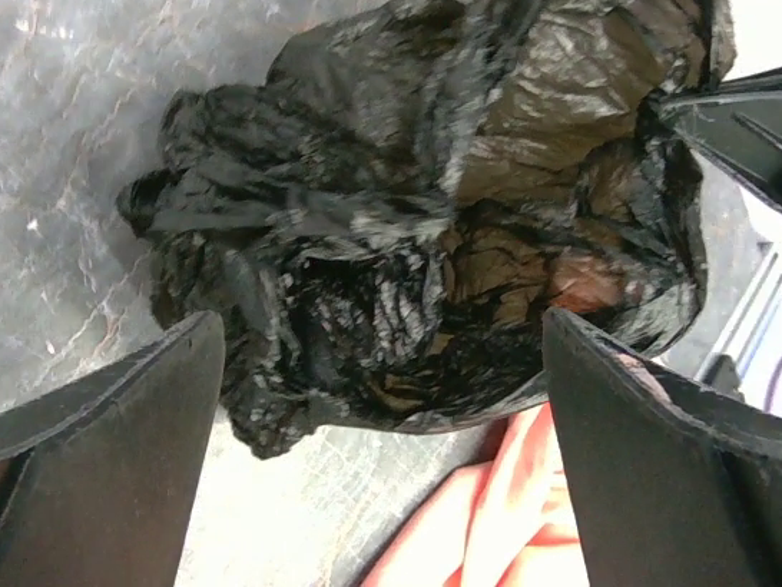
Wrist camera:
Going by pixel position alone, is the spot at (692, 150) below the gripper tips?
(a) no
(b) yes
a
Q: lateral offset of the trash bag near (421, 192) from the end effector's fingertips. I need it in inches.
Right: 0.5 in
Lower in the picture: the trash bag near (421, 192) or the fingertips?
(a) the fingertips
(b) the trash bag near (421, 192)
a
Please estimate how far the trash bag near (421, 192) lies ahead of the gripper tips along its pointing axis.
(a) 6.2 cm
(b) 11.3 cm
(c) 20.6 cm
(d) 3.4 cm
a
